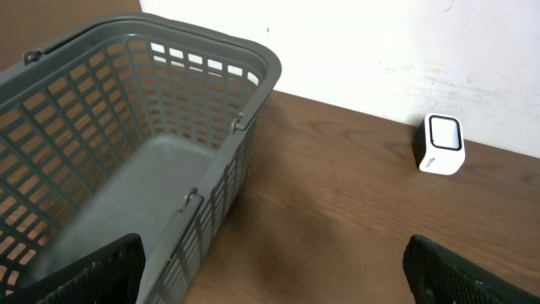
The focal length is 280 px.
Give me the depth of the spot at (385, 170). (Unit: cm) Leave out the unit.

63.3

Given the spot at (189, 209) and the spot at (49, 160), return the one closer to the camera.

spot at (189, 209)

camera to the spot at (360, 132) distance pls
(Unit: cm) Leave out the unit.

70.5

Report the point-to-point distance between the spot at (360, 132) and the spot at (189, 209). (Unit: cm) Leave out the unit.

56.6

